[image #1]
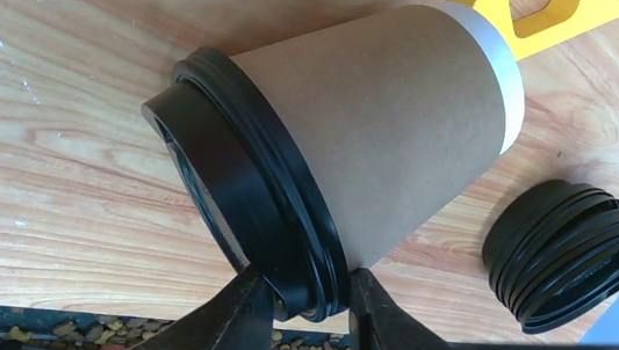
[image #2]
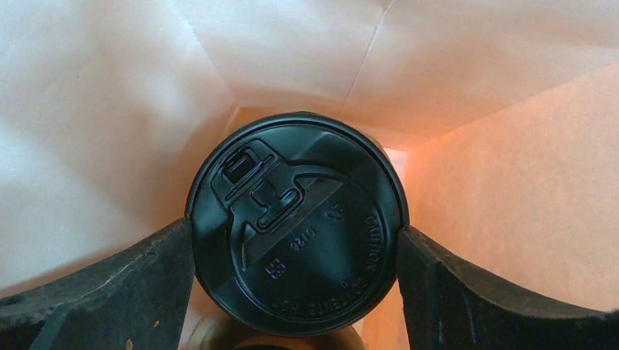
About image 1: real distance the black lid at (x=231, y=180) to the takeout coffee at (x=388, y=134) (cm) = 4.5
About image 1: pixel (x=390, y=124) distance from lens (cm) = 13.9
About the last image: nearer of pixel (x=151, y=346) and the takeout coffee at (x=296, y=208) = pixel (x=151, y=346)
